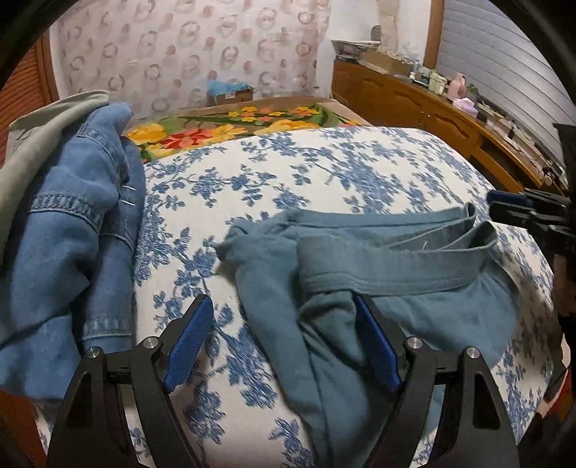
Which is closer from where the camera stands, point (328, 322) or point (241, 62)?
point (328, 322)

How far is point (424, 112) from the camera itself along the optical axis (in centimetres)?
103.1

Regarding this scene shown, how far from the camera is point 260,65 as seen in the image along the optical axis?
1405 millimetres

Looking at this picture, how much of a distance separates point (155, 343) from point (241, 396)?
0.061 m

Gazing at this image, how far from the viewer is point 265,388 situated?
0.104 m

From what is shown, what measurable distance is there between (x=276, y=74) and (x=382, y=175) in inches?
73.95

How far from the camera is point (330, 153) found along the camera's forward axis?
247 millimetres

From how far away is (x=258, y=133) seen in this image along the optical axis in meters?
0.830

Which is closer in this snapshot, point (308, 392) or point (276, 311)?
point (308, 392)

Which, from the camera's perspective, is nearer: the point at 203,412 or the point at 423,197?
the point at 203,412

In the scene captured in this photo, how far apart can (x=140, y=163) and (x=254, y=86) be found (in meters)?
1.821

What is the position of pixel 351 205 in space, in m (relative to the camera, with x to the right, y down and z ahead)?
(0.062, -0.034, 0.194)

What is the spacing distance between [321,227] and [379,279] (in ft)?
0.194

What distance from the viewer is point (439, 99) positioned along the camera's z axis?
3.074 feet

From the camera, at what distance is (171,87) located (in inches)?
50.22

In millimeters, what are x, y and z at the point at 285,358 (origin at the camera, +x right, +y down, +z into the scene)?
(1, 60, 105)

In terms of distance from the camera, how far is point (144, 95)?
3.974ft
